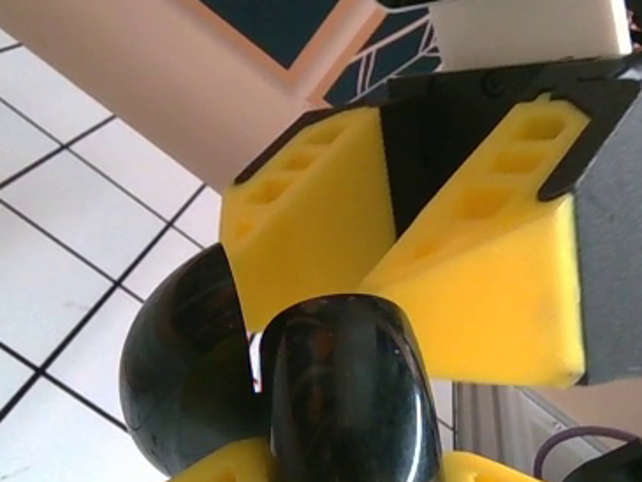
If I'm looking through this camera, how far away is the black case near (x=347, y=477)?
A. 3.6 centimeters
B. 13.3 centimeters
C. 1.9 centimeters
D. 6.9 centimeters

D

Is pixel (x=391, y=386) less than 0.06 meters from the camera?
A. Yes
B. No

B

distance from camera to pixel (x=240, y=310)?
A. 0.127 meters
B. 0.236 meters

A

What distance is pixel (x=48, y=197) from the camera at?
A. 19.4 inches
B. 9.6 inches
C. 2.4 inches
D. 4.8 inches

A

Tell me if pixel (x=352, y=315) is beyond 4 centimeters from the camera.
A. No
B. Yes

B

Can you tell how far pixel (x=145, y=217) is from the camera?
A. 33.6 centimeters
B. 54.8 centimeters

B

